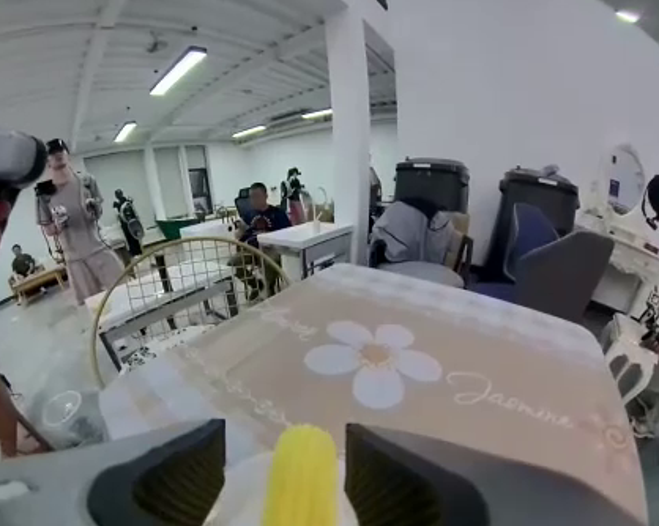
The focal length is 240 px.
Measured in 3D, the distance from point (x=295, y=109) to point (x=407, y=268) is 4.93 m.
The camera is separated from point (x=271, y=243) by 1.73 m.
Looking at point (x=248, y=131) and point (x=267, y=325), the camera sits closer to point (x=267, y=325).
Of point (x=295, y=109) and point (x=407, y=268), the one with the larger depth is point (x=295, y=109).
